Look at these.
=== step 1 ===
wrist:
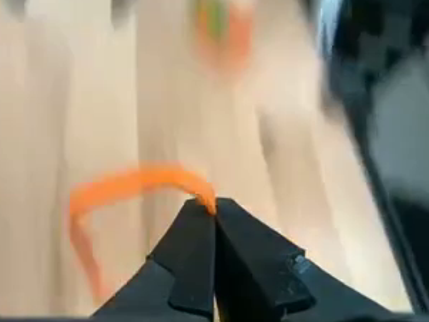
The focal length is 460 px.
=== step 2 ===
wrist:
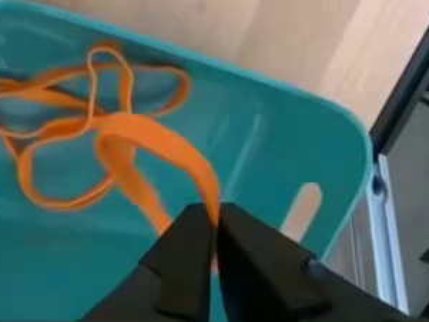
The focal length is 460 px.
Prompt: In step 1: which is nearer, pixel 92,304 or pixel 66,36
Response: Pixel 92,304

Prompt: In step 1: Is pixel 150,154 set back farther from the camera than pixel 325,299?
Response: Yes

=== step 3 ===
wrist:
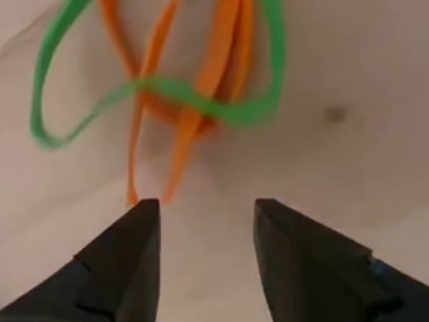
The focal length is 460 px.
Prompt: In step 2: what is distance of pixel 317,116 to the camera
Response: About 6.9 inches

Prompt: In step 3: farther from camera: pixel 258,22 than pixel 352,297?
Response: Yes

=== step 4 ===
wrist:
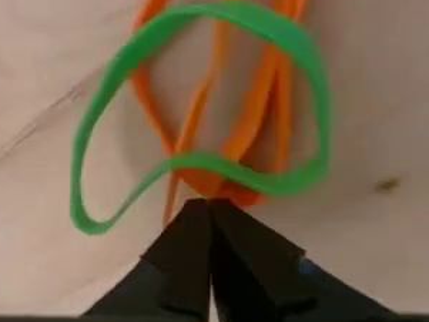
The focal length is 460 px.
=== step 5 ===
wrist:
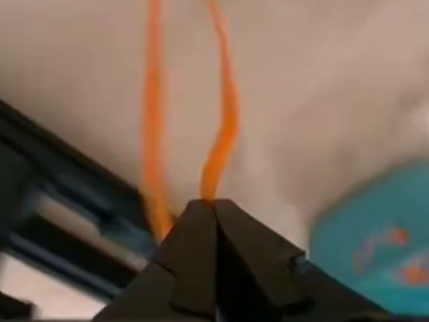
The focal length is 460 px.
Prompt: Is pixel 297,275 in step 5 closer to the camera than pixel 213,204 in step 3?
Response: Yes

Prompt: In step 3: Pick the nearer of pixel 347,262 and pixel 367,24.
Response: Pixel 347,262

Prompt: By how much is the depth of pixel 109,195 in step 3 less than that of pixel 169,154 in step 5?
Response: 4.3 inches

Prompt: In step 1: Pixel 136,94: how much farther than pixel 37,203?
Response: About 3.0 inches

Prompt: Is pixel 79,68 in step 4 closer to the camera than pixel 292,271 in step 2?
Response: No

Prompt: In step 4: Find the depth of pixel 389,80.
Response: About 3.9 inches

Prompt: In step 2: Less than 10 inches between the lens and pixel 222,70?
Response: Yes

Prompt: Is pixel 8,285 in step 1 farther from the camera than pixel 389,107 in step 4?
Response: Yes

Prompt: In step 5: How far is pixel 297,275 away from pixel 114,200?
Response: About 6.9 inches

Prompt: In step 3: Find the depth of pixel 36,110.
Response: About 4.8 inches

